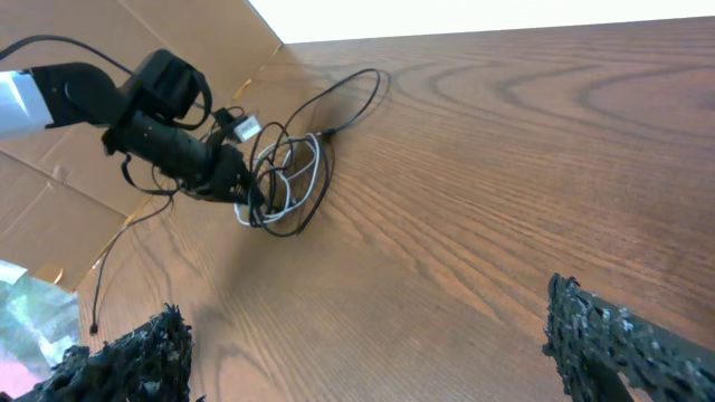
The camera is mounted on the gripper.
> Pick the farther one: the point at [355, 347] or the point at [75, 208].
the point at [75, 208]
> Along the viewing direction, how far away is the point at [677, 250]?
roughly 0.254 metres
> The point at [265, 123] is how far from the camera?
roughly 0.761 metres
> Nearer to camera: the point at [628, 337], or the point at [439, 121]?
the point at [628, 337]
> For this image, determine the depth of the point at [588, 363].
roughly 0.070 metres
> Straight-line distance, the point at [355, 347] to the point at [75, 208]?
roughly 0.800 metres
